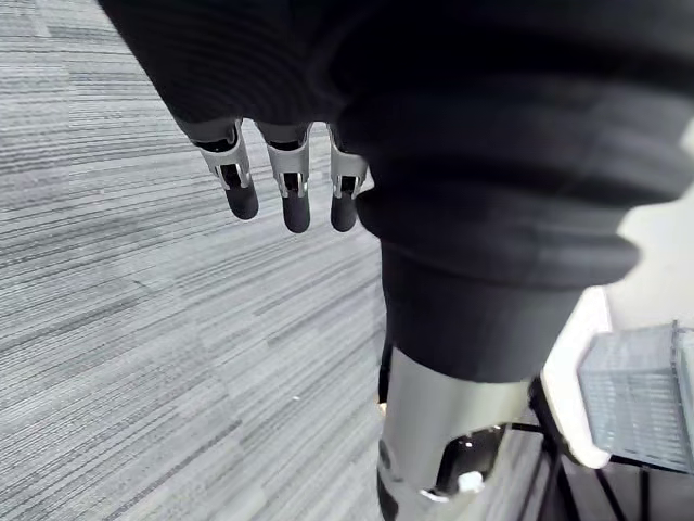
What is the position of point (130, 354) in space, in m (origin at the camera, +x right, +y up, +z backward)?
(-0.355, -0.130, -0.521)

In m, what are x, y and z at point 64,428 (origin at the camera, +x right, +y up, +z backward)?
(-0.406, -0.218, -0.457)

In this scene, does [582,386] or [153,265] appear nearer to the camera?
[153,265]

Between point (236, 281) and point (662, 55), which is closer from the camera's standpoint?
point (662, 55)

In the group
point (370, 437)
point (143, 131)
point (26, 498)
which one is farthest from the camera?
point (370, 437)

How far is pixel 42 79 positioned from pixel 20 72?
0.092 feet

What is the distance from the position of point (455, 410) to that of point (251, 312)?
0.632 metres

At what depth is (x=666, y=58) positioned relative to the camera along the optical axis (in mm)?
49

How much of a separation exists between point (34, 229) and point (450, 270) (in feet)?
2.075

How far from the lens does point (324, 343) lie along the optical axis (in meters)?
0.771

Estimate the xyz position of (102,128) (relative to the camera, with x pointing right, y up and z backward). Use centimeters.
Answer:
(-42.1, 23.8, -54.7)

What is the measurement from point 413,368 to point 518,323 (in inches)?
1.07

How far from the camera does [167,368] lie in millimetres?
551

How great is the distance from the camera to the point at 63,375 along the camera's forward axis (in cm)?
46.5

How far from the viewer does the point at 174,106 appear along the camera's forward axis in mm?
92

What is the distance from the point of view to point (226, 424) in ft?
1.951

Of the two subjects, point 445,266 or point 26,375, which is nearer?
point 445,266

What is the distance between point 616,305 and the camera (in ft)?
3.449

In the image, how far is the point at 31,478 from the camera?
1.399 ft

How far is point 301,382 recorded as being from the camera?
715 mm

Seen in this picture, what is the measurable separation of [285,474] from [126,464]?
0.928 feet

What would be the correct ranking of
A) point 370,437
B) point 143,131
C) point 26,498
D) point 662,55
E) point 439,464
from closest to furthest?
1. point 662,55
2. point 439,464
3. point 26,498
4. point 143,131
5. point 370,437

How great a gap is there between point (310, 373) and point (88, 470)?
1.282 feet
